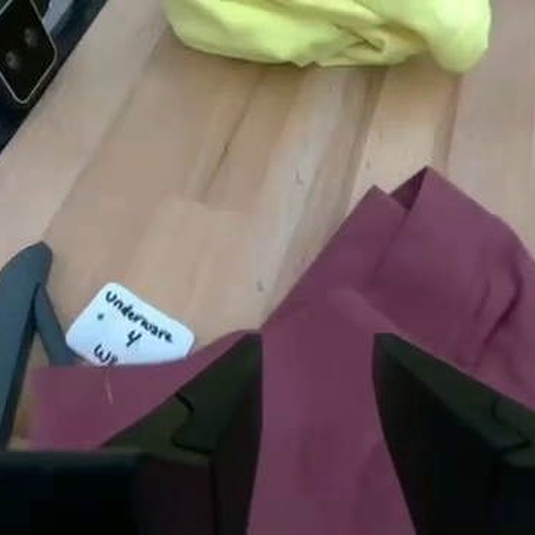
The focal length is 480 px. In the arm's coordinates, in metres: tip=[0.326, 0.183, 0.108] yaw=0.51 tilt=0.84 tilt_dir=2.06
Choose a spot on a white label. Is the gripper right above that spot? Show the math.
White label: pixel (128, 327)
Where the gripper would land: (290, 429)
Gap right in the picture ≈ -0.073 m
Gap up in the picture ≈ 0.044 m
Picture right, in the arm's axes = (cos(yaw), sin(yaw)) = (cos(0.51), sin(0.51)) = (0.873, 0.488)
Picture up, in the arm's axes = (-sin(yaw), cos(yaw)) = (-0.488, 0.873)
Move = gap right * picture right + gap up * picture up = -0.073 * (0.873, 0.488) + 0.044 * (-0.488, 0.873) = (-0.085, 0.003) m
Goal = tip + move = (0.326, 0.183) + (-0.085, 0.003) = (0.241, 0.186) m
Length of the move = sqrt((-0.085)^2 + 0.003^2) = 0.085 m
Lined up (within 0.02 m)? 0.085 >= 0.02, so no
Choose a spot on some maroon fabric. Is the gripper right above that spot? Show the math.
Maroon fabric: pixel (431, 312)
Where the gripper would land: (290, 429)
Gap right in the picture ≈ 0.066 m
Gap up in the picture ≈ 0.050 m
Picture right, in the arm's axes = (cos(yaw), sin(yaw)) = (cos(0.51), sin(0.51)) = (0.873, 0.488)
Picture up, in the arm's axes = (-sin(yaw), cos(yaw)) = (-0.488, 0.873)
Move = gap right * picture right + gap up * picture up = 0.066 * (0.873, 0.488) + 0.050 * (-0.488, 0.873) = (0.033, 0.076) m
Goal = tip + move = (0.326, 0.183) + (0.033, 0.076) = (0.359, 0.259) m
Length of the move = sqrt(0.033^2 + 0.076^2) = 0.083 m
Lined up (within 0.02 m)? 0.083 >= 0.02, so no
